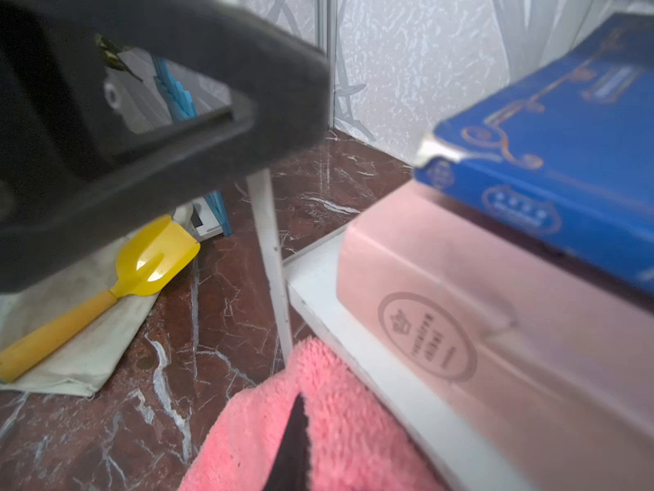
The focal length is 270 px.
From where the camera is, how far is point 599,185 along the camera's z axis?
5.3 cm

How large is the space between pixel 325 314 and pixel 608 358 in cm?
6.6

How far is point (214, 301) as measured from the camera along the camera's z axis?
308 millimetres

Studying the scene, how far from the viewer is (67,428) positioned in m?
0.222

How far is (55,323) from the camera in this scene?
26.1 cm

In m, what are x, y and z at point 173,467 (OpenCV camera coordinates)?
(-0.117, 0.158, 0.205)

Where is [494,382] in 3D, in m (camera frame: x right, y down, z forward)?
(0.037, 0.028, 0.061)

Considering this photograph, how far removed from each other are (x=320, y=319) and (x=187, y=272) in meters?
0.300

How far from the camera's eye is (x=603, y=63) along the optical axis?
0.301 feet

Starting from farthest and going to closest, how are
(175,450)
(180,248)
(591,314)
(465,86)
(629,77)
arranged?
(465,86)
(180,248)
(175,450)
(629,77)
(591,314)

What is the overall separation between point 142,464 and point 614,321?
0.941ft

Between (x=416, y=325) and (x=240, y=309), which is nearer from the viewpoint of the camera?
(x=416, y=325)

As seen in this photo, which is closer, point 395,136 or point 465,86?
point 465,86

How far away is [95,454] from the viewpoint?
0.210 metres

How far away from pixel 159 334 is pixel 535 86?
0.334 meters

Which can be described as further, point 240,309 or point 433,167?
point 240,309

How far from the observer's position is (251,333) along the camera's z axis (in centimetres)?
28.2

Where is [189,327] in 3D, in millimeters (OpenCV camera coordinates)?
(-146, 81, 286)

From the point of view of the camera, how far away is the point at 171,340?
276 mm

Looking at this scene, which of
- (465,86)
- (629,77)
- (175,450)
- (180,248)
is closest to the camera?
(629,77)

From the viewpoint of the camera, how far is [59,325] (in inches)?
10.34

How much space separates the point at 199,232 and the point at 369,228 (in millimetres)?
348

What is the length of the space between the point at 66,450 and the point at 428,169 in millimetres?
321
